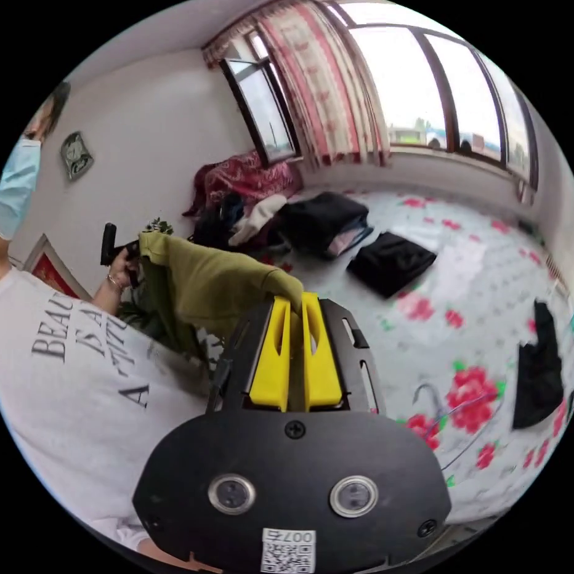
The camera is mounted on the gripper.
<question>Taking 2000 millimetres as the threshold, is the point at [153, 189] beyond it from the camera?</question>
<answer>No</answer>
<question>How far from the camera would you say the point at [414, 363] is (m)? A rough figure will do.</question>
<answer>0.39 metres</answer>
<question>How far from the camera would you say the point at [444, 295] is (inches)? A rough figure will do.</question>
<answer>20 inches</answer>
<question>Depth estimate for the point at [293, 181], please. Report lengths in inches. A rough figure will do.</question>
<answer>74 inches</answer>
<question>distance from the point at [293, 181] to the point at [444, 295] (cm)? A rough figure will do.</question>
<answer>195 centimetres</answer>
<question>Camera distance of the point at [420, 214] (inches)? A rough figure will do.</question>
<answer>37 inches</answer>
